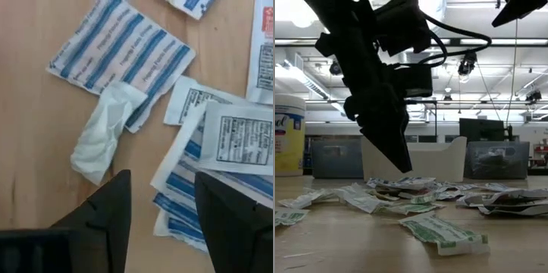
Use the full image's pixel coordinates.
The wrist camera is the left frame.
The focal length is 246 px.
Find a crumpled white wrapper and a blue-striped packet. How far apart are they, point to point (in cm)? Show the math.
Crumpled white wrapper: pixel (103, 136), depth ≈ 13.4 cm
Blue-striped packet: pixel (179, 189), depth ≈ 12.8 cm
Difference in the image plane ≈ 4.9 cm
Depth difference = 13.4 − 12.8 = 0.6 cm
Total distance = √(difference in the image plane² + depth difference²) = √(4.9² + 0.6²) = 4.9 cm
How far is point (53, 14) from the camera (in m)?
0.144
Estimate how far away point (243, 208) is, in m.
0.072
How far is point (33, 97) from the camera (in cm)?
14.1
